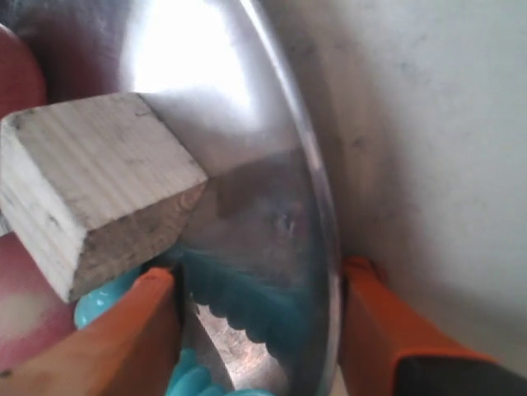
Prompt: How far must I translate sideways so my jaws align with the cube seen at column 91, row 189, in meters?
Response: I'd say 0.054 m left.

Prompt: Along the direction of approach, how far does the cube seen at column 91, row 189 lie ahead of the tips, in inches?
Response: The cube seen at column 91, row 189: 0.8 in.

